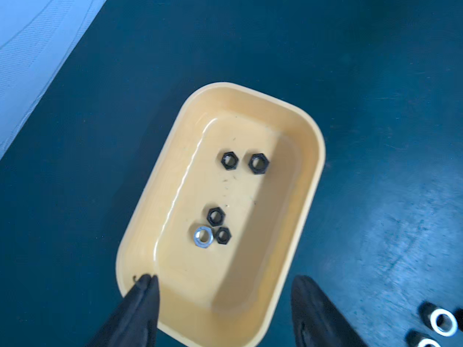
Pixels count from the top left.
<question>How far away along the pointing direction is the small black nut at pixel (228, 160) from the gripper fingertips? No need to be exact. Spell it out.</question>
<answer>twenty-two centimetres</answer>
<question>Would the tool's pointing direction hit within 3.6 centimetres of the small black nut at pixel (228, 160)? Answer yes or no.</question>
<answer>no</answer>
